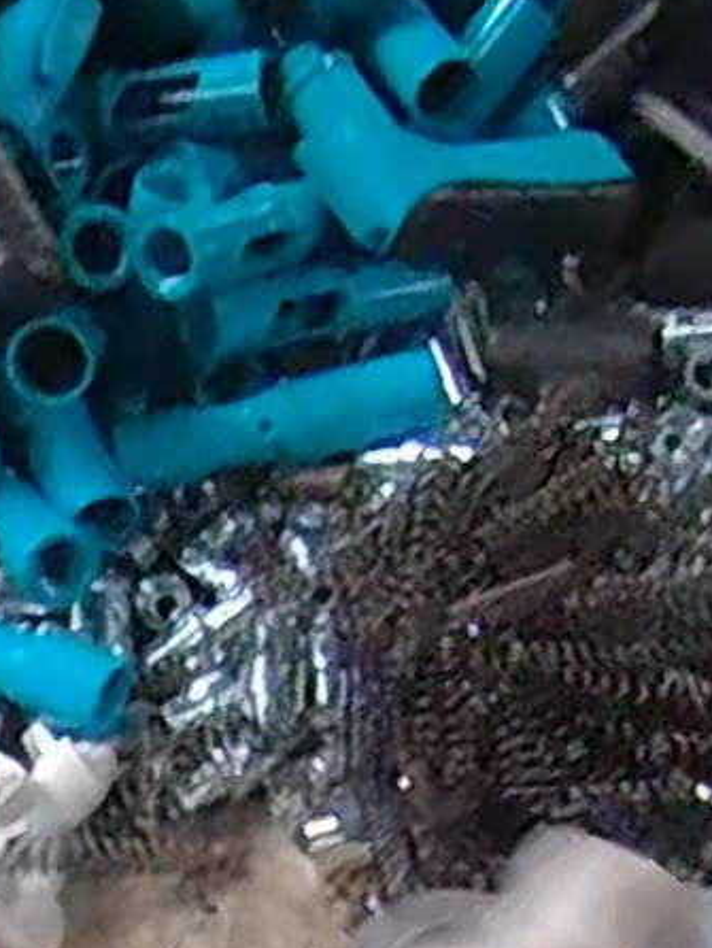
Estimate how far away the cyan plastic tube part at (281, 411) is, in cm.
55.4
